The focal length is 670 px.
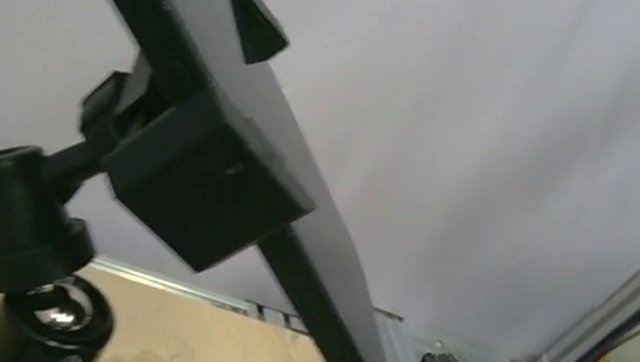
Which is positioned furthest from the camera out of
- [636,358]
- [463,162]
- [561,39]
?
[636,358]

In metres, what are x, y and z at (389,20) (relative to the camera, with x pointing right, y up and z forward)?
(0.049, 0.113, 0.493)

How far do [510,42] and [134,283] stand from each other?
0.34m

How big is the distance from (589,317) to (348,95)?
16.04 inches

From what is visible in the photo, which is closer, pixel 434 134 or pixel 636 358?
pixel 434 134

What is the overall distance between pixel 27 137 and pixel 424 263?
37.1cm

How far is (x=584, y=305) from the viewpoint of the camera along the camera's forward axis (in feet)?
2.42

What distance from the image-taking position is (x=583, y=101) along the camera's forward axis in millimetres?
569

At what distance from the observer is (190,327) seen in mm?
508

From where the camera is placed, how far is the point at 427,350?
682 mm

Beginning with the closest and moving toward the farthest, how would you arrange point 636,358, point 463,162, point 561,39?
point 561,39 < point 463,162 < point 636,358

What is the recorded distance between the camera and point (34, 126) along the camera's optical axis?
485 mm

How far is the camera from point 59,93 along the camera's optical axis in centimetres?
47.6

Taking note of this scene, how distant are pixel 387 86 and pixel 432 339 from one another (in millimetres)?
308

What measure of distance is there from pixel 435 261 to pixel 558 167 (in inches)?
5.59

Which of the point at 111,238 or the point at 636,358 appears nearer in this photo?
the point at 111,238

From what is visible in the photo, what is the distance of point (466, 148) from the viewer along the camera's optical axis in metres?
0.57

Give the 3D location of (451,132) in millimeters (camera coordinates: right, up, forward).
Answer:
(108, 38, 561)

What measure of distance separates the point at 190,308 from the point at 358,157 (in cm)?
18.4

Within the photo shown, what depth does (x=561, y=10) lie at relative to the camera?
51.5 centimetres

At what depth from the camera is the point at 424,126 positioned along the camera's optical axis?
0.55 m

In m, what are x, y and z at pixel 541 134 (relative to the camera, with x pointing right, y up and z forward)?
(0.188, 0.038, 0.582)
